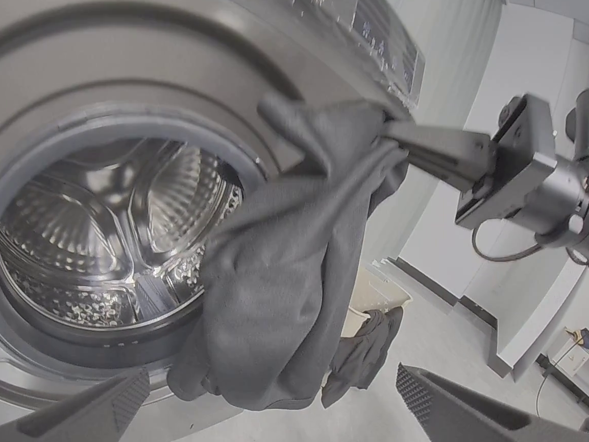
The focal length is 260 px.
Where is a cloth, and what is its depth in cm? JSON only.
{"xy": [279, 264], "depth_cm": 14.5}
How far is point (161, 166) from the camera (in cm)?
48.3
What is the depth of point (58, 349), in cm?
25.3
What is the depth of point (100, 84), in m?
0.14
